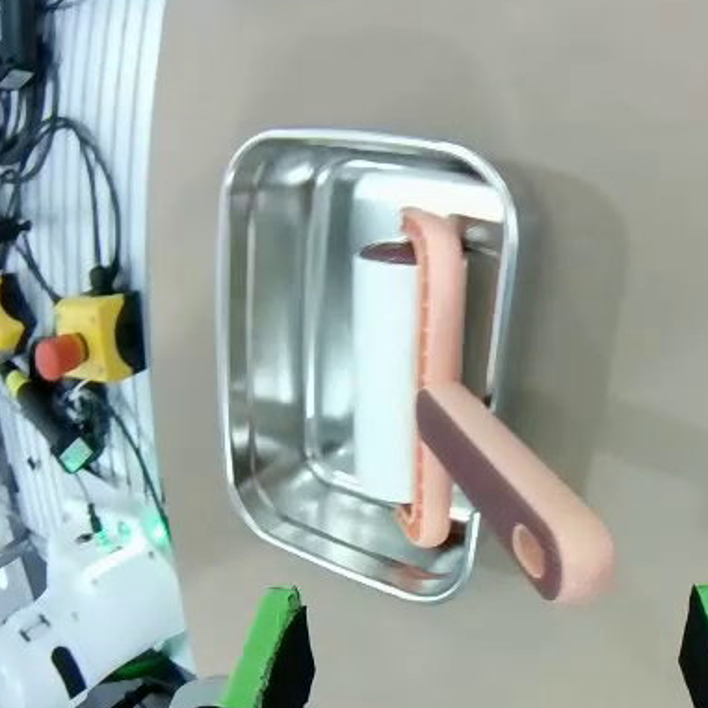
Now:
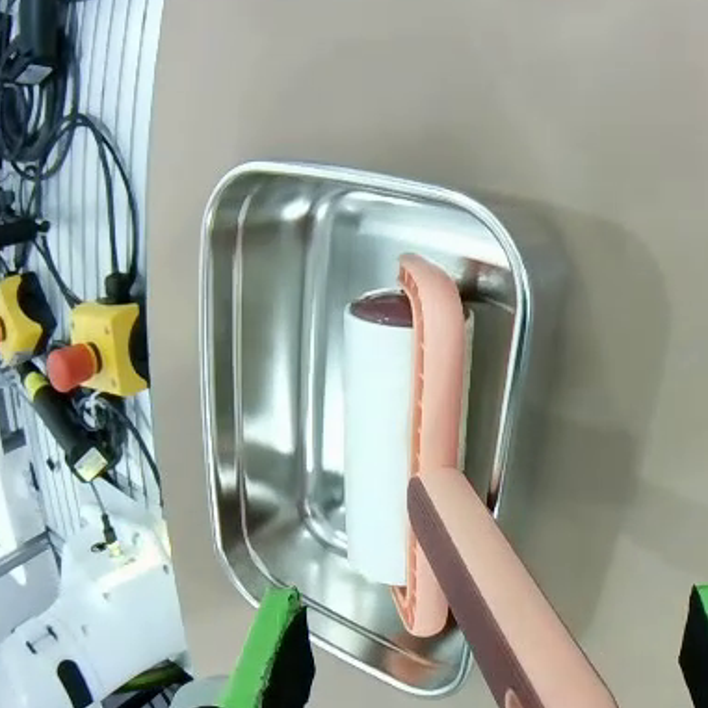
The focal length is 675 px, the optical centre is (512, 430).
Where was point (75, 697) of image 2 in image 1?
[69, 683]
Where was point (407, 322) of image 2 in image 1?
[412, 260]
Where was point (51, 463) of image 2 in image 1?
[31, 462]
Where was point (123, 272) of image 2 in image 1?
[106, 265]
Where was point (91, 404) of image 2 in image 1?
[75, 396]
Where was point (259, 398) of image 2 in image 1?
[264, 352]
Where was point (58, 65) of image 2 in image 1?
[38, 71]
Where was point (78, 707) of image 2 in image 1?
[73, 692]
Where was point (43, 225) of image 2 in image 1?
[25, 225]
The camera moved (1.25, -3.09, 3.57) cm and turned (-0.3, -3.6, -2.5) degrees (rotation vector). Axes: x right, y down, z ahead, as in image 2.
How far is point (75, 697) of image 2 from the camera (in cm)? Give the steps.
Same point in image 1: (69, 683)
Lens distortion: too large to triangulate
Depth by eye ≈ 52.4 cm
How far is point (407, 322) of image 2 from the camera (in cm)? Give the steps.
Same point in image 1: (412, 260)
Lens distortion: small
With the camera's turn undone = (412, 260) rotated by (0.3, 3.6, 2.5) degrees = (462, 254)
Parallax in y = 254 - 322 = -68 px
Pixels from centre = 254 - 430 = -176 px
Depth = (focal length * move down - pixels from centre * move ahead) / parallax = (675 * (-3.09) - (-176) * 3.57) / (-68) = (-2085.75 - (-628.32)) / (-68) = -1457.43 / (-68) = 21.4 cm
